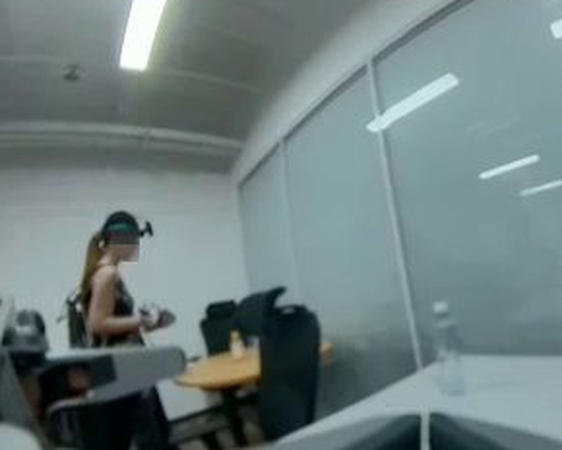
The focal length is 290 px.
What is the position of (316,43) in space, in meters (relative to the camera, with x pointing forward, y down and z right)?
(2.240, -1.427, 0.172)

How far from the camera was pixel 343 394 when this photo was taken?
1.81 metres

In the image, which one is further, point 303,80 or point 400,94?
point 303,80

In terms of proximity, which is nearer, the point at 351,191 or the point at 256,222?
the point at 351,191

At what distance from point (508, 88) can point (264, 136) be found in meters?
2.30

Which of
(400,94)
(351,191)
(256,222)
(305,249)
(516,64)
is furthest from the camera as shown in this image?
(256,222)

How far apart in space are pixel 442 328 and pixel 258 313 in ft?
1.74

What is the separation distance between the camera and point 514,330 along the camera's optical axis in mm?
798

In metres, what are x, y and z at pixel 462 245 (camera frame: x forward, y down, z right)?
(1.048, 0.068, 0.737)

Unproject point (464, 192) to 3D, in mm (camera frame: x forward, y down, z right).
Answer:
(1054, -161, 737)

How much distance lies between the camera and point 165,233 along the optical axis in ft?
10.86

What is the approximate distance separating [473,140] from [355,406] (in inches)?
43.48

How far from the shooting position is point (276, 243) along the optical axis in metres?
2.64

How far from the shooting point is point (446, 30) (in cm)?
117.6

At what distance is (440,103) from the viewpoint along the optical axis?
1.19 m

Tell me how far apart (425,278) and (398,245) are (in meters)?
0.23

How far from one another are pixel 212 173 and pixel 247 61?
1.27 meters

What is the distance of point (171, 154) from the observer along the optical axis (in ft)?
11.85

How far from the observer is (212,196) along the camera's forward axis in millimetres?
3572

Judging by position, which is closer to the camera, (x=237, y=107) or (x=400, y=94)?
(x=400, y=94)

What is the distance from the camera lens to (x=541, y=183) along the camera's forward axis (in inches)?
29.42

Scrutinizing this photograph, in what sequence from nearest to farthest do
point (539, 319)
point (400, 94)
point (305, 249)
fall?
point (539, 319) → point (400, 94) → point (305, 249)

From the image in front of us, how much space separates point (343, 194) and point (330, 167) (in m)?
0.25
